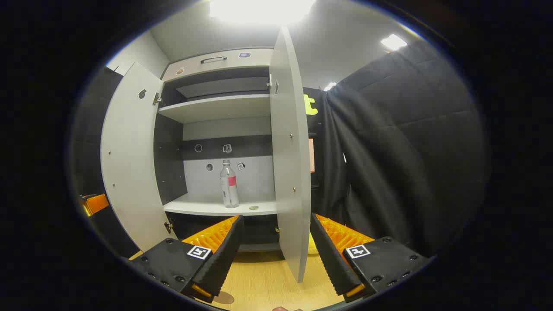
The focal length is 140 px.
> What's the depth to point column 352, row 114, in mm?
Approximately 967 mm
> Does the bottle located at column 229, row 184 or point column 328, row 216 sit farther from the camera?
Point column 328, row 216
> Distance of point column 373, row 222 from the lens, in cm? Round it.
Approximately 71 cm
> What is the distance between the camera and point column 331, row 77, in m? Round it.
Approximately 1.30 m
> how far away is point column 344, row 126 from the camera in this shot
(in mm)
Approximately 1088 mm
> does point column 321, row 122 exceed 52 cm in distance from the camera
Yes
